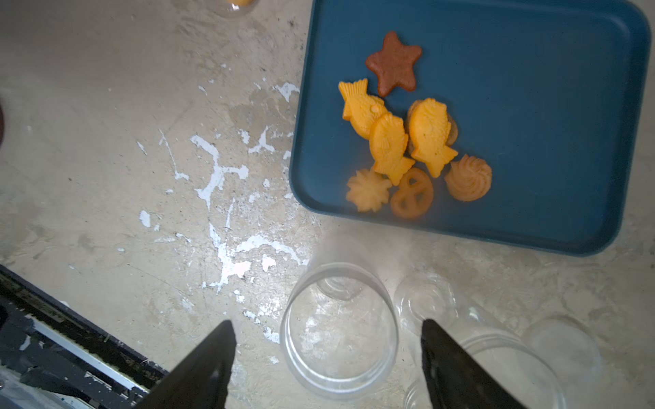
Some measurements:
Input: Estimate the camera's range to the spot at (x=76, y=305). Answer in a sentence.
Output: Its depth is about 25.5 centimeters.
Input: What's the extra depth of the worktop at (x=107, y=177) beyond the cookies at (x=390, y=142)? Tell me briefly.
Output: Roughly 5.0 centimeters.
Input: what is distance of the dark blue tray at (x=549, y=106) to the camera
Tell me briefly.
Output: Roughly 22.0 centimeters from the viewpoint.
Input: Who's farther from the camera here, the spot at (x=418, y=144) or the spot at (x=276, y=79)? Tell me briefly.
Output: Probably the spot at (x=276, y=79).
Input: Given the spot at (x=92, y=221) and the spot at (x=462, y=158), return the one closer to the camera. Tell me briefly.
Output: Should be the spot at (x=462, y=158).
